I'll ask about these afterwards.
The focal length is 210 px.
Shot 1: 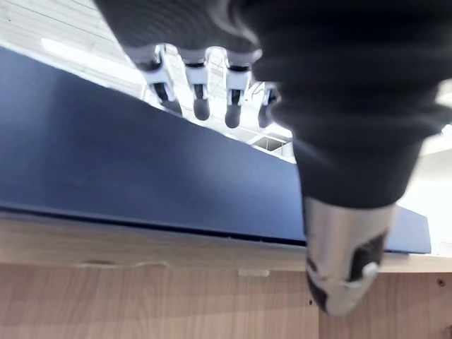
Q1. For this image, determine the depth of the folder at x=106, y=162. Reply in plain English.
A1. I'd estimate 5.3 centimeters.

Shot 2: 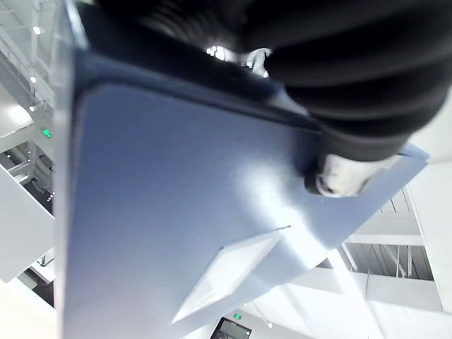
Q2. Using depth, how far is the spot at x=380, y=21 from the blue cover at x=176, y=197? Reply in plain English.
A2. About 6.2 centimeters, straight-line.

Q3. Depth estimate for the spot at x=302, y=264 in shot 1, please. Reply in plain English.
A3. I'd say 13.8 centimeters.

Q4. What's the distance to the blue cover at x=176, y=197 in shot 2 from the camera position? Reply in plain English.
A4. Somewhere near 6.6 centimeters.

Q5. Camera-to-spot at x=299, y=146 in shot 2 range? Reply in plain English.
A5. Maybe 7.3 centimeters.

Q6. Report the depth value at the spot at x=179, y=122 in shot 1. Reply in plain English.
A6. It's roughly 6.2 centimeters from the lens.

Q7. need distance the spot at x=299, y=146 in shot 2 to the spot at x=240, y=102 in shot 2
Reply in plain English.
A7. Looks like 2.9 centimeters.

